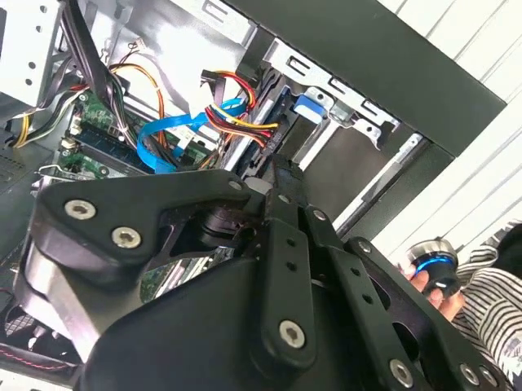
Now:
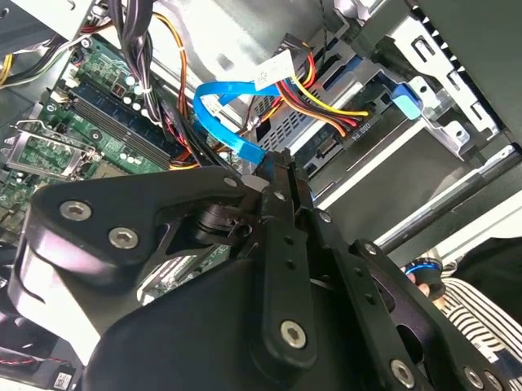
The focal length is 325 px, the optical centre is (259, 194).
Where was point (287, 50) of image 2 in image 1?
[206, 83]
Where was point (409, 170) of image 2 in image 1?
[359, 167]
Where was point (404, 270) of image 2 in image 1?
[415, 265]
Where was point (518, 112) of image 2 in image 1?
[404, 104]
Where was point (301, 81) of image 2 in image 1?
[246, 102]
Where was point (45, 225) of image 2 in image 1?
on the gripper
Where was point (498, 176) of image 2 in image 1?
[413, 162]
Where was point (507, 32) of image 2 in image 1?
[362, 41]
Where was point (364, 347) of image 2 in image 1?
on the gripper
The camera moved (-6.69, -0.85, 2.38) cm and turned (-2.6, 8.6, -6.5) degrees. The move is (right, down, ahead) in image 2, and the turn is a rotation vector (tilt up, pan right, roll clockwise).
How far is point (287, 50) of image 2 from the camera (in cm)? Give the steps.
In image 1: (206, 83)
Lens distortion: small
With the camera's turn undone = (206, 83) rotated by (2.6, -8.6, 6.5) degrees = (168, 54)
Disparity in x = 168 − 287 = -119 px
Pixels from centre = 168 − 259 = -91 px
Depth = (focal length × move right − pixels from centre × move ahead) ÷ disparity = (325 × (-6.69) − (-91) × 2.38) ÷ (-119) = (-2174.25 − (-216.58)) ÷ (-119) = -1957.67 ÷ (-119) = 16.5 cm
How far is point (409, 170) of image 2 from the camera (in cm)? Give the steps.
In image 1: (359, 167)
Lens distortion: small
With the camera's turn undone = (359, 167) rotated by (2.6, -8.6, 6.5) degrees = (311, 162)
Disparity in x = 311 − 409 = -98 px
Pixels from centre = 311 − 259 = 52 px
Depth = (focal length × move right − pixels from centre × move ahead) ÷ disparity = (325 × (-6.69) − 52 × 2.38) ÷ (-98) = (-2174.25 − 123.76) ÷ (-98) = -2298.01 ÷ (-98) = 23.4 cm
